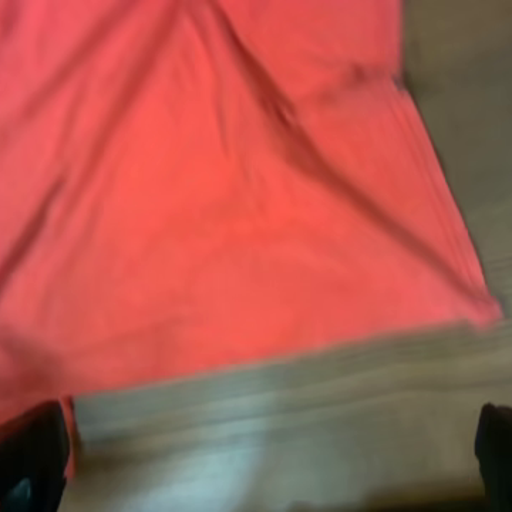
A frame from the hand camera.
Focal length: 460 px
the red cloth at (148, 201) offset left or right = 4.7in left
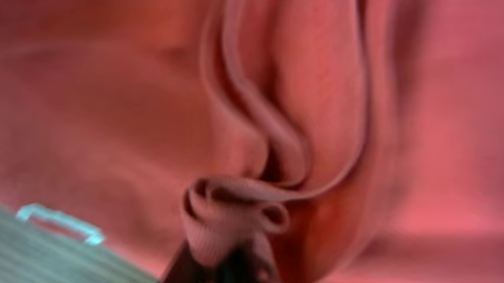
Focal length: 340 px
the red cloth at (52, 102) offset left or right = 2.3in left
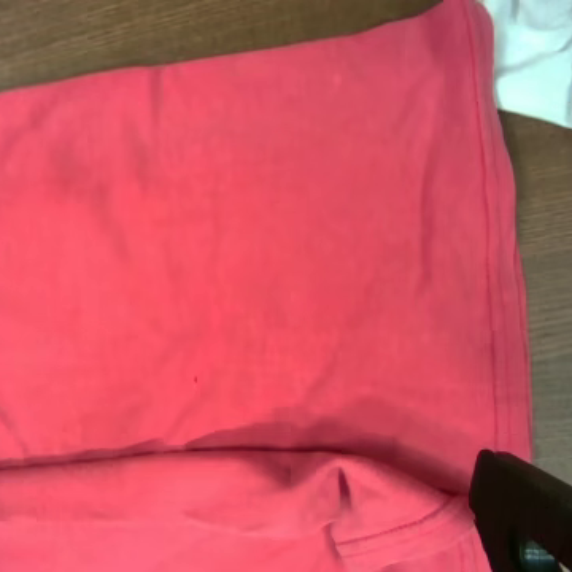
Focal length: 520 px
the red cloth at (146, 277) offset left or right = 1.9in left
